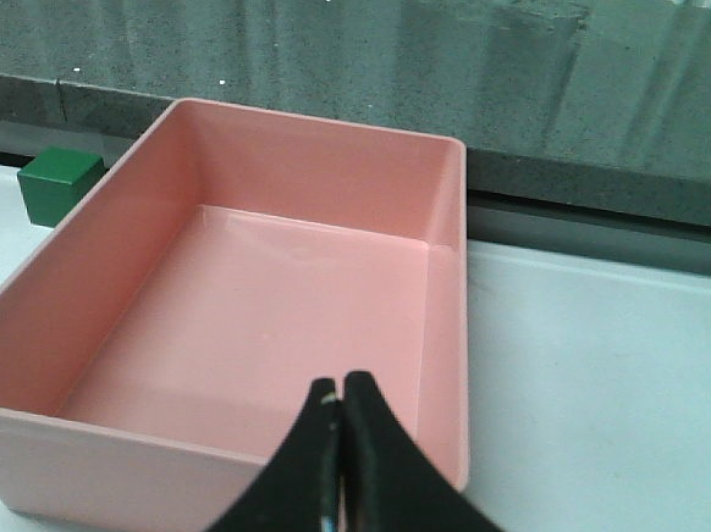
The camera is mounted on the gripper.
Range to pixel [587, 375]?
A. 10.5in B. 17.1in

B. 17.1in

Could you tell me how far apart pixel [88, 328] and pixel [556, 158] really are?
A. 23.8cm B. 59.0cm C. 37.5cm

C. 37.5cm

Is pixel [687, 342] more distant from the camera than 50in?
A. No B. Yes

A. No

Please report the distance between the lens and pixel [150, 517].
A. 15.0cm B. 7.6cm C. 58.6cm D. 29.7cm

D. 29.7cm

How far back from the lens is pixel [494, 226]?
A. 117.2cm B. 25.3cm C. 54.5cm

C. 54.5cm

